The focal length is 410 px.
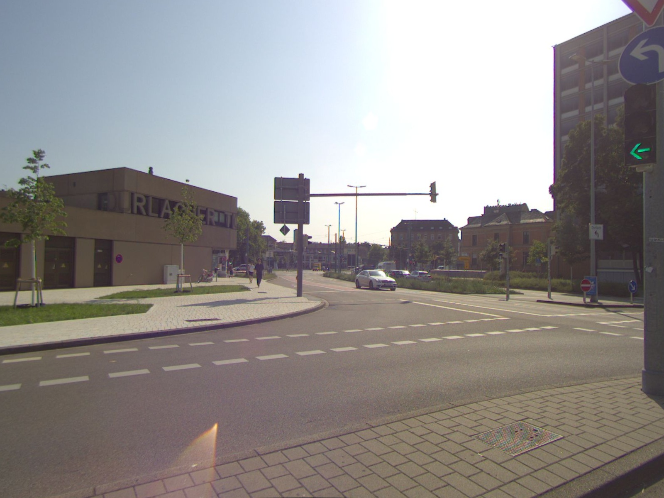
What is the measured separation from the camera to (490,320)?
11319 millimetres

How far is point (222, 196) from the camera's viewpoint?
36.1 meters

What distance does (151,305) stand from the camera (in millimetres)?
14175

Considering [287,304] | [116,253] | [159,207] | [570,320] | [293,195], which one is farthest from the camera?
[159,207]

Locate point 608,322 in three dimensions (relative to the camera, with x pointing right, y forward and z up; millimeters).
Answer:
(7451, 11507, -1920)

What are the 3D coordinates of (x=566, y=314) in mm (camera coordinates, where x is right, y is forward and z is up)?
(7372, 13356, -1998)

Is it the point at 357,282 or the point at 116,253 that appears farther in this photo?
the point at 357,282

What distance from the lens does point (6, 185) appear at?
45.3ft

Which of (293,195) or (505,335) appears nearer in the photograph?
(505,335)

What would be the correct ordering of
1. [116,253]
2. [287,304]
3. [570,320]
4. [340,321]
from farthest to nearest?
[116,253] > [287,304] > [570,320] > [340,321]

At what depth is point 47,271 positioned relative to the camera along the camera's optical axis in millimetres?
21734

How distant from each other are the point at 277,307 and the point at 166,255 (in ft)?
64.3

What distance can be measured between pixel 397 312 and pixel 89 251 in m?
20.1

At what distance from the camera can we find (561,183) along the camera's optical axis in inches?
1678

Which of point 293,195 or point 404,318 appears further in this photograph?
point 293,195

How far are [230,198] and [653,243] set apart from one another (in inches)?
1437

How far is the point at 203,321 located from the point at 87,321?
2.96m

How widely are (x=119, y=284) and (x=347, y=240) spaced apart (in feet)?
185

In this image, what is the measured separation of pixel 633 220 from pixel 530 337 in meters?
33.8

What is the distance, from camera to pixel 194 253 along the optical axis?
32.6 metres

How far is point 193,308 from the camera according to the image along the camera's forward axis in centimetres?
1314

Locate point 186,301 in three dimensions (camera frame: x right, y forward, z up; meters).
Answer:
(-5.64, 15.55, -1.96)

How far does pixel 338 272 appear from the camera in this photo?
192ft
